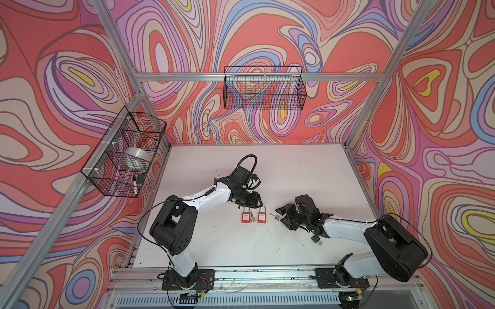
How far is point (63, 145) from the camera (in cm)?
56.4
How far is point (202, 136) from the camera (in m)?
1.23
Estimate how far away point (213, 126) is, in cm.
117.6
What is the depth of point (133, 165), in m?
0.74
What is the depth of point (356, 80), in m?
0.98
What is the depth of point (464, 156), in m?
0.59
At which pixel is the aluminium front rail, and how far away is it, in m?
(138, 280), 0.753 m
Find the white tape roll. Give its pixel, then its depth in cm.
(138, 159), 71.8 cm
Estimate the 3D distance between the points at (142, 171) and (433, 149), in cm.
111.5
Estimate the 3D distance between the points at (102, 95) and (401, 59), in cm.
127.7
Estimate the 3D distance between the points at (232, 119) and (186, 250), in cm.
78.3
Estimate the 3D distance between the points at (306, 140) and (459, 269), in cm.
88.0
